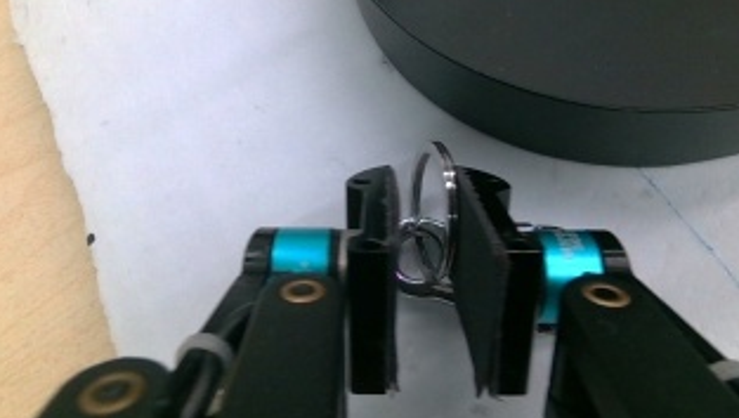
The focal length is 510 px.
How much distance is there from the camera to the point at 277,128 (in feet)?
0.47

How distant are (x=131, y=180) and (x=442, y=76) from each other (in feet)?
0.31

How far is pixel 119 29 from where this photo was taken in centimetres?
16.5

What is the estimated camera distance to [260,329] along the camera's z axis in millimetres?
63

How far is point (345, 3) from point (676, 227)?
106 millimetres

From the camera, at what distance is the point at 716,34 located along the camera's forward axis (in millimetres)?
122

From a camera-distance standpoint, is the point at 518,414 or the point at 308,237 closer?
the point at 308,237

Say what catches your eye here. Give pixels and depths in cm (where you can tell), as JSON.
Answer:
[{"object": "small metal key ring", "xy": [419, 246]}, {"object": "black oval tray", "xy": [605, 116], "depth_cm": 9.7}]

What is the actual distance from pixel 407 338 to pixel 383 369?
0.04m

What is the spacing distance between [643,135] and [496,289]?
0.05 metres

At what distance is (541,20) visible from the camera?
13.3cm

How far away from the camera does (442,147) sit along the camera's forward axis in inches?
4.97

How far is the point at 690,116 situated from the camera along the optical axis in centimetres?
9.2

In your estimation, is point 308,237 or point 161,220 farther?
point 161,220

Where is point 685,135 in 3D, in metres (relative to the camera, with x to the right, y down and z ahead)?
(0.063, -0.015, 0.101)

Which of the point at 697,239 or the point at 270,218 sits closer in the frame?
the point at 697,239

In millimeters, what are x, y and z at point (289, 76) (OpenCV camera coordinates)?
(-23, -38, 146)

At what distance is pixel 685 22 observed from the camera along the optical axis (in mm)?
125
